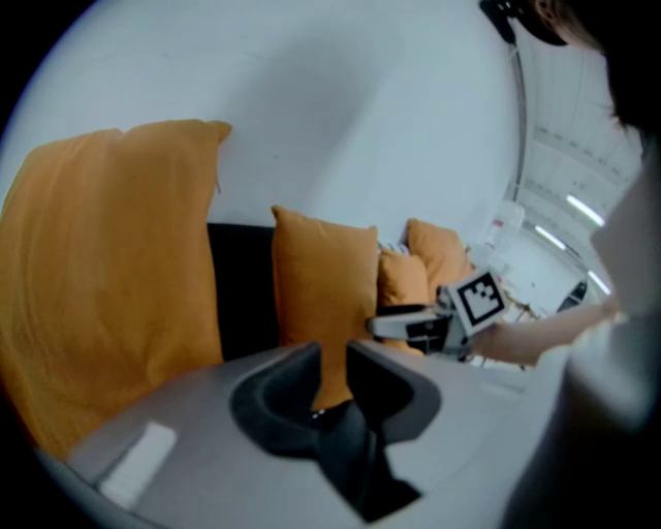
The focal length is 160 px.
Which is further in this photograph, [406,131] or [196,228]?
[406,131]

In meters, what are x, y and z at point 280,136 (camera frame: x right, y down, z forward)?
(-0.083, -0.214, 0.206)

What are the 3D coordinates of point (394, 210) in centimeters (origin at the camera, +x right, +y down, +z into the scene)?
(18.7, -16.8, 42.9)

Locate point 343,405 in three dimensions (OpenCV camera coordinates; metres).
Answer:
(0.026, 0.295, 0.264)

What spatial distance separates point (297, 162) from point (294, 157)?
1.1cm

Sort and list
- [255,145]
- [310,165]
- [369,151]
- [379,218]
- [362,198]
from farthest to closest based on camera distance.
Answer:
1. [379,218]
2. [362,198]
3. [369,151]
4. [310,165]
5. [255,145]

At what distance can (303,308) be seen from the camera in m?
0.20

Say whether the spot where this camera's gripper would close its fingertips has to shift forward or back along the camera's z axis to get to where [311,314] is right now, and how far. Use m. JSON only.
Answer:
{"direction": "forward", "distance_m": 0.091}

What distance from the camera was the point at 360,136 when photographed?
0.871 ft

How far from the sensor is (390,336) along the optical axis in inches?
7.65

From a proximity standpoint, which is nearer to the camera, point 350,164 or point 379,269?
point 350,164

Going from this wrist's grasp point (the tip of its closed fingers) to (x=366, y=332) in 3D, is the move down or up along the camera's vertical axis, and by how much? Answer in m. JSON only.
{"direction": "down", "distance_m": 0.048}

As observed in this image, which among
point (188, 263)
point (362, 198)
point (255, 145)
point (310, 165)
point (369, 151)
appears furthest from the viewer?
point (362, 198)

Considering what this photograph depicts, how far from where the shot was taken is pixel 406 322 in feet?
0.61

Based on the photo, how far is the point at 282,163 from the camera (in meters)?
0.23

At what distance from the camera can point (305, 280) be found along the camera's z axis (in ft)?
0.66

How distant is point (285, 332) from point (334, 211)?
263 mm

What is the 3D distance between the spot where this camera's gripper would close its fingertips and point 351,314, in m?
0.11

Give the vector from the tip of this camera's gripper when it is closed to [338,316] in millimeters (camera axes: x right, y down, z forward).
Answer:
(2, 17, 101)

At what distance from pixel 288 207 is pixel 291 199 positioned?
0.01 meters

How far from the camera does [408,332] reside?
0.19m

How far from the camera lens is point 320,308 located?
204 millimetres

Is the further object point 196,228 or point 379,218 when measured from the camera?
point 379,218

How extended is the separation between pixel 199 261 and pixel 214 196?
175mm

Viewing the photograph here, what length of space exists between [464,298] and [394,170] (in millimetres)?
352

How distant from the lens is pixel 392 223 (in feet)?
1.51

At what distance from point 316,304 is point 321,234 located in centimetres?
9.8
